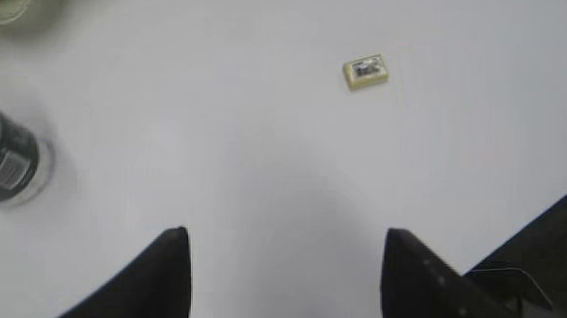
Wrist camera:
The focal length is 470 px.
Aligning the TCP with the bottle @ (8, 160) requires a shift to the left.
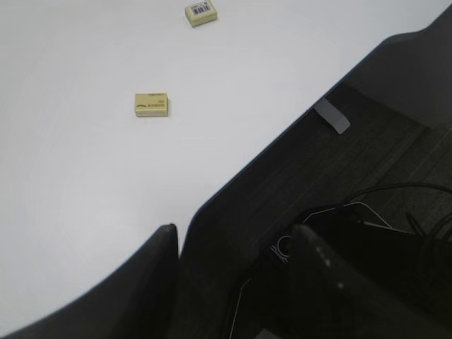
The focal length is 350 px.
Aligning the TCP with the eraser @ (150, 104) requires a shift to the left.
